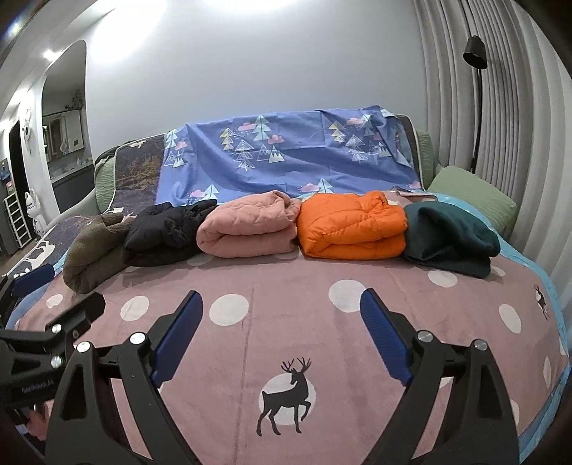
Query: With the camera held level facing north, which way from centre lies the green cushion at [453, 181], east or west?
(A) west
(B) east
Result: B
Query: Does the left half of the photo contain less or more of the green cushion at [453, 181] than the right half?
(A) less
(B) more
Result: A
